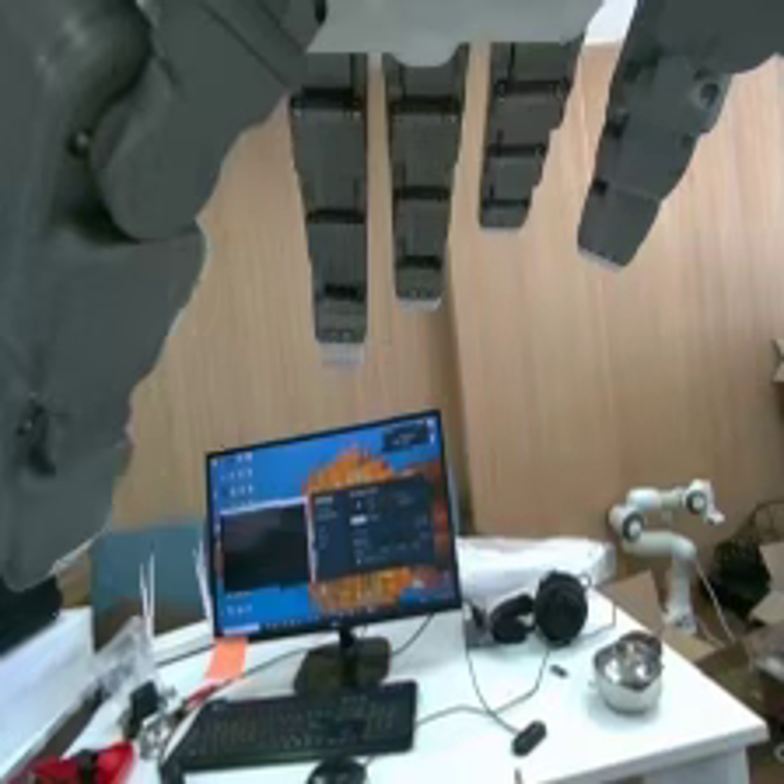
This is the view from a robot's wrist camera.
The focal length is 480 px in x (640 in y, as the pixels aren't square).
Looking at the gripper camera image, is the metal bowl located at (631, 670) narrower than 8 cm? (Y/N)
N
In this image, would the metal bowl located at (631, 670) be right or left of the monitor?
Right
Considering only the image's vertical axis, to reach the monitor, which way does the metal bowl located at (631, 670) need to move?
Up
